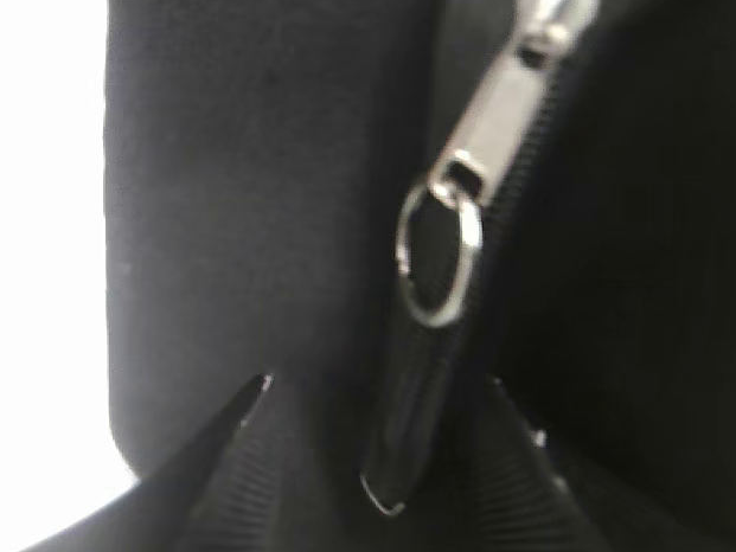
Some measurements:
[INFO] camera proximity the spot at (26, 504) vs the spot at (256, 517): the spot at (256, 517)
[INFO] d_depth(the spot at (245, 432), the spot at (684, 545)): 2.5 cm
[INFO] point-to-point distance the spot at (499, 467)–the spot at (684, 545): 3.6 cm
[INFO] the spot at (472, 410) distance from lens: 11.2 cm
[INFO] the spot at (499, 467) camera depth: 9.9 cm
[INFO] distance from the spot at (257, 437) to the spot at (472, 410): 4.2 cm
